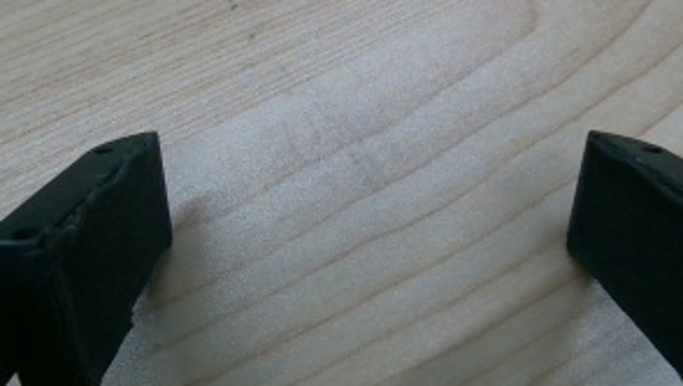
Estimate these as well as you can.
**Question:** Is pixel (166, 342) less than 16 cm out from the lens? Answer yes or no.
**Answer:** Yes

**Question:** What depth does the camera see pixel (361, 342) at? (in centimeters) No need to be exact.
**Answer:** 9

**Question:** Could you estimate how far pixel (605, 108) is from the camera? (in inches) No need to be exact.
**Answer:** 5

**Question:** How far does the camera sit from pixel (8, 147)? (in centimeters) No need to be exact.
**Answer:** 11

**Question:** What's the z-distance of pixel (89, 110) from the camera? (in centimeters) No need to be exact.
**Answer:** 11

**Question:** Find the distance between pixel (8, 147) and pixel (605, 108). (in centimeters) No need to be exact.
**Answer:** 13

